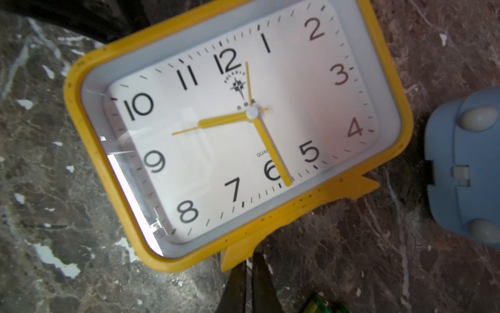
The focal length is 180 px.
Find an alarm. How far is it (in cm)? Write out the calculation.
Position in the image: (237, 113)
Edges: (104, 186), (390, 56)
Apparent size = sqrt((390 - 104)^2 + (186 - 56)^2) = 314 px
Real size ≈ 14.9 cm
Distance from the camera = focal length * real size / apparent size = 180 * 14.9 / 314 = 8.5 cm
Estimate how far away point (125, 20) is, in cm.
8.6
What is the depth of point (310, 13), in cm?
9.6
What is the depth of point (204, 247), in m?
0.079
